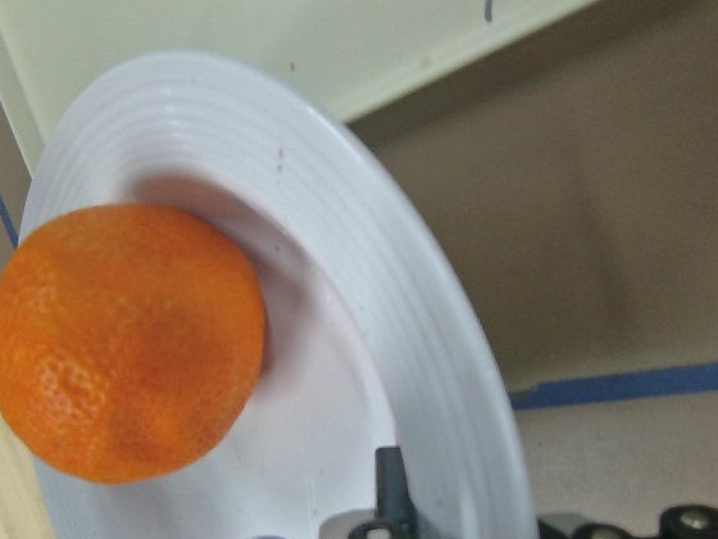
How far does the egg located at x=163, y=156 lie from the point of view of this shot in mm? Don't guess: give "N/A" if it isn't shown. N/A
